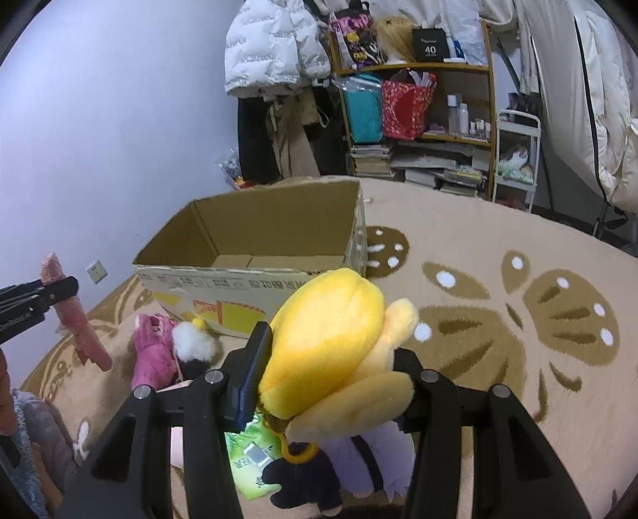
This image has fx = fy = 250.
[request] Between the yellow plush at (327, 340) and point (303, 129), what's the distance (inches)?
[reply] about 48.2 in
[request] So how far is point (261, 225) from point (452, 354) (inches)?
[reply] about 10.8 in
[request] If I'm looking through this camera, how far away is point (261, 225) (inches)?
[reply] about 13.0 in
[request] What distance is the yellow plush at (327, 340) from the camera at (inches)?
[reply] about 3.1 in
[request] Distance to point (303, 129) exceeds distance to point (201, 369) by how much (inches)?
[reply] about 34.8 in
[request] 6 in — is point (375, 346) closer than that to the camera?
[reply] yes
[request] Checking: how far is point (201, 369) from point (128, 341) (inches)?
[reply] about 6.5 in
